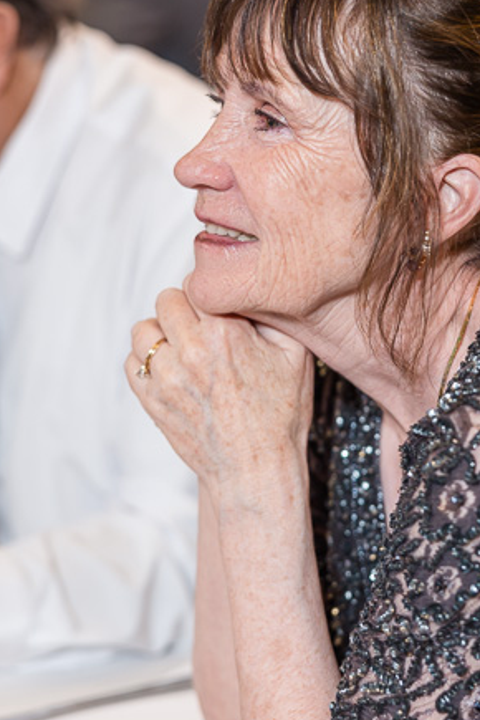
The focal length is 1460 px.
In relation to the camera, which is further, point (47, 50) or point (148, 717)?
point (47, 50)

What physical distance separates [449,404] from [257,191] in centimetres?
25

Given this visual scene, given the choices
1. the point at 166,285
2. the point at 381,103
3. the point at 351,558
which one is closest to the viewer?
the point at 381,103

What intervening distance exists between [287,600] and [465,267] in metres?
0.34

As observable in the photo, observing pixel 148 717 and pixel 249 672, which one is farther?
pixel 148 717

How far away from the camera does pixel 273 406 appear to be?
130cm

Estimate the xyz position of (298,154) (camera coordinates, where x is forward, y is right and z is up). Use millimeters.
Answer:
(1209, 49, 170)

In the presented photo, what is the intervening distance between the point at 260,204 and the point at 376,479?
359mm

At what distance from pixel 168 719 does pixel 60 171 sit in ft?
2.73

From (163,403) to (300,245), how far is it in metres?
0.20

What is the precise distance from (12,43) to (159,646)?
84 cm

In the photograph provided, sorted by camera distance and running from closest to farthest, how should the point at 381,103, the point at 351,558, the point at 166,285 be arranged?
the point at 381,103 < the point at 351,558 < the point at 166,285

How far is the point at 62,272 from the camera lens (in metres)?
1.99

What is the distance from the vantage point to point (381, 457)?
57.7 inches

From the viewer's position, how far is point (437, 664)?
1.07 m

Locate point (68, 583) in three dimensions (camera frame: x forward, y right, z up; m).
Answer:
(1.67, -0.20, -0.26)

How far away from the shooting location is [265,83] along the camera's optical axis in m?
1.21

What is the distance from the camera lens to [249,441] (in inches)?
50.0

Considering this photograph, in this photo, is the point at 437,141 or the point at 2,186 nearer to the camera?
the point at 437,141

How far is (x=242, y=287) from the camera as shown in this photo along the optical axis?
1258 millimetres

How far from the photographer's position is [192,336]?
52.3 inches

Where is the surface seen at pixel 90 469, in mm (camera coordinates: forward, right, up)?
(1963, -201, -147)

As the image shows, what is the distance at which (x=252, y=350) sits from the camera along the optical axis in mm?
1322
